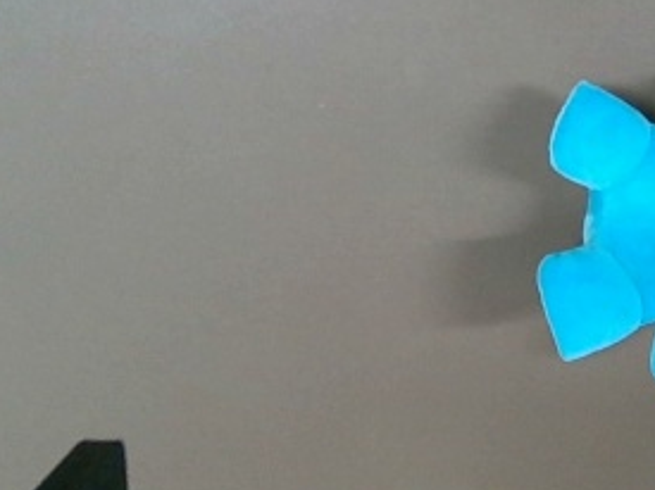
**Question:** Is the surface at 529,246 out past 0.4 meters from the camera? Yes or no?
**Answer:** Yes.

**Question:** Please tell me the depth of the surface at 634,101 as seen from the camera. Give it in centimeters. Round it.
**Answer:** About 55 centimeters.

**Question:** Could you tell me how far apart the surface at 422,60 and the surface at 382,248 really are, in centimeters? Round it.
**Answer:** Around 12 centimeters.

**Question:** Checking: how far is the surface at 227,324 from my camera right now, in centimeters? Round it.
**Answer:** Roughly 59 centimeters.

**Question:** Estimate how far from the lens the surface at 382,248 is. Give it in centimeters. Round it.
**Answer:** Estimated at 56 centimeters.

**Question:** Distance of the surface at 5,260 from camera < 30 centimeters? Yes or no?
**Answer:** No.

